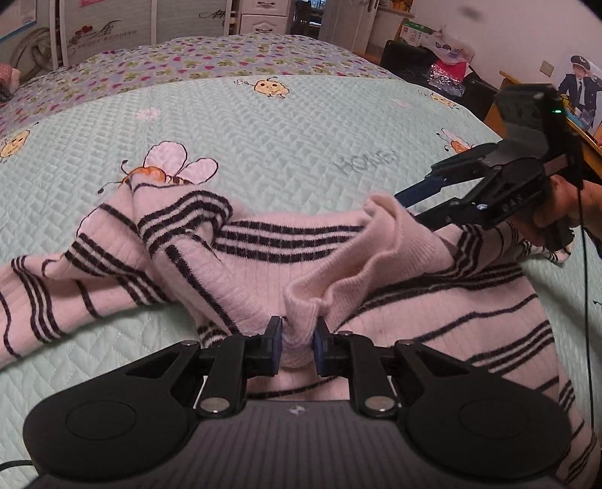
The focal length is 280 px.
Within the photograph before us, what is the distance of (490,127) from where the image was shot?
1.053 meters

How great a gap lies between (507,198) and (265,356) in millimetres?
199

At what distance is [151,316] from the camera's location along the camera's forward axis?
18.6 cm

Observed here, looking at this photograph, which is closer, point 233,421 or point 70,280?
point 233,421

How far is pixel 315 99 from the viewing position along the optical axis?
0.502 metres

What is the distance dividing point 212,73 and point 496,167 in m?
0.650

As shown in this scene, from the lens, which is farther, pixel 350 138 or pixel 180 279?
pixel 350 138

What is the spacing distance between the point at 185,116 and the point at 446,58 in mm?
1886

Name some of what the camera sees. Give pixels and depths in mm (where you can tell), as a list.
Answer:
- pink striped sweater (432,312)
- quilt (285,135): 382 mm

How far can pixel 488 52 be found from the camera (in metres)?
1.179

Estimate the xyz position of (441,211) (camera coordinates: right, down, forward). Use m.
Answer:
(0.121, -0.036, 0.210)

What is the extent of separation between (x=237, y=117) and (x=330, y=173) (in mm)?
192

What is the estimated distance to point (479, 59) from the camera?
126.2 cm

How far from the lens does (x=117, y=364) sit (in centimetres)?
15.8

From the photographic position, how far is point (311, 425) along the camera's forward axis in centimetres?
5.4

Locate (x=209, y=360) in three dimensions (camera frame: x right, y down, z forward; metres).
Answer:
(-0.029, 0.036, 0.088)

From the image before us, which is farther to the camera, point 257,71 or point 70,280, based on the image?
point 257,71

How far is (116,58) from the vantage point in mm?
680
